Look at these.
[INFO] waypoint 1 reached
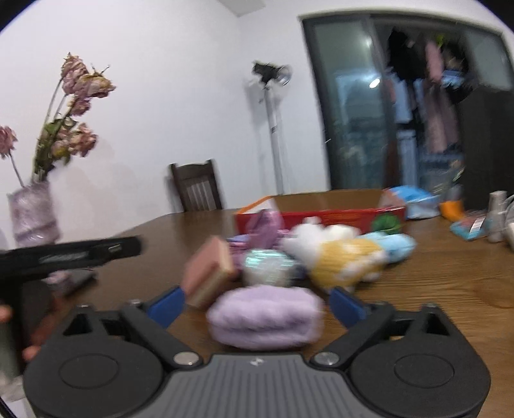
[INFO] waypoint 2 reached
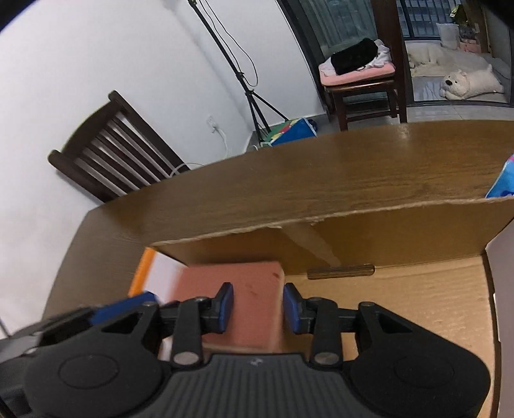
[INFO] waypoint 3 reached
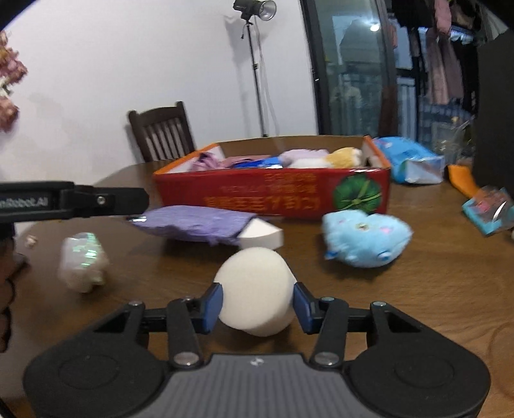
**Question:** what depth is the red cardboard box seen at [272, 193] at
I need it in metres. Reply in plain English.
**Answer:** The red cardboard box seen at [272, 193] has a depth from the camera of 0.290 meters.

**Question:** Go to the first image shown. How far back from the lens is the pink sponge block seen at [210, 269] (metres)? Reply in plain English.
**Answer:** From where the picture was taken, the pink sponge block seen at [210, 269] is about 0.277 meters away.

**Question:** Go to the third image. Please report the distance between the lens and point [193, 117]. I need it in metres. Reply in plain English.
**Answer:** Along the camera's viewing axis, point [193, 117] is 1.281 meters out.

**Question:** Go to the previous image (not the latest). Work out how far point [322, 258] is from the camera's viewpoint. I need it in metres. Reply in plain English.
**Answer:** Point [322, 258] has a depth from the camera of 0.185 meters.

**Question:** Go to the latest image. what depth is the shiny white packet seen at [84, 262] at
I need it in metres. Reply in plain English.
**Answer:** Relative to the camera, the shiny white packet seen at [84, 262] sits at a depth of 0.206 meters.

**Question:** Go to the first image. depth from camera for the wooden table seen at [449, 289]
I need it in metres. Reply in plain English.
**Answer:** From where the picture was taken, the wooden table seen at [449, 289] is about 0.225 meters away.

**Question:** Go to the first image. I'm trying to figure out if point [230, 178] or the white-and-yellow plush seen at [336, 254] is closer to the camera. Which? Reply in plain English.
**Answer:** Between point [230, 178] and the white-and-yellow plush seen at [336, 254], the one that comes first in depth is the white-and-yellow plush seen at [336, 254].

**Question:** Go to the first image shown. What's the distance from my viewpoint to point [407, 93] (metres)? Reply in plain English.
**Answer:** Along the camera's viewing axis, point [407, 93] is 2.331 meters out.

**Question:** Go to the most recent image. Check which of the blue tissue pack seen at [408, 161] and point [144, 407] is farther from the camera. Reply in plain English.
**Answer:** Depth comparison of the blue tissue pack seen at [408, 161] and point [144, 407]: the farther is the blue tissue pack seen at [408, 161].

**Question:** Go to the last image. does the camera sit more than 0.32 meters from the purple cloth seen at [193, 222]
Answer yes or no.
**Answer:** no

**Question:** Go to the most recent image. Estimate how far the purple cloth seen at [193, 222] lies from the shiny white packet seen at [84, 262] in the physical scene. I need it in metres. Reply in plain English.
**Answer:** Between the shiny white packet seen at [84, 262] and the purple cloth seen at [193, 222], the distance is 0.132 meters.

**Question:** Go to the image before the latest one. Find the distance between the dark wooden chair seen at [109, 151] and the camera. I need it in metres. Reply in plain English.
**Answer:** The dark wooden chair seen at [109, 151] appears at a camera distance of 0.676 meters.

